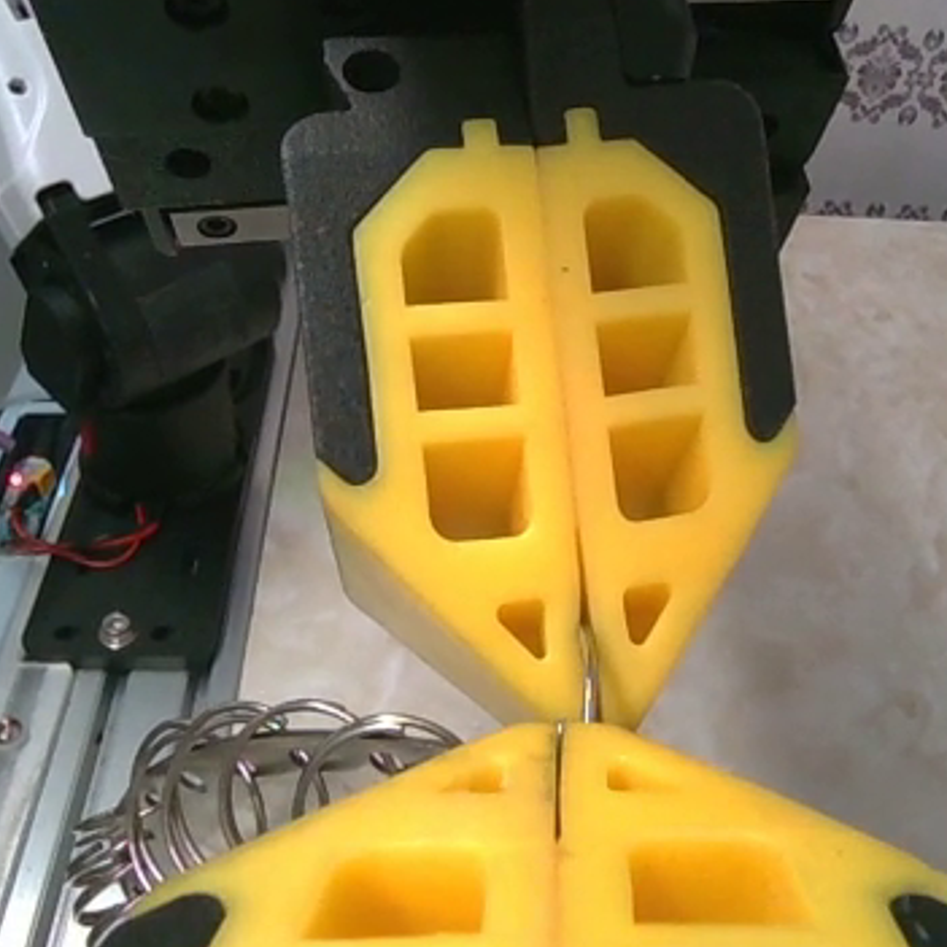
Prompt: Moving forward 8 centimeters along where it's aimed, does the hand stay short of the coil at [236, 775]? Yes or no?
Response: Yes.

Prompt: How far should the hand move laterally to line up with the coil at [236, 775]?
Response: Left 10.9 centimeters.

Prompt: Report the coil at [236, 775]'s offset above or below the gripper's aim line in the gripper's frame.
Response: Down 20.7 centimeters.

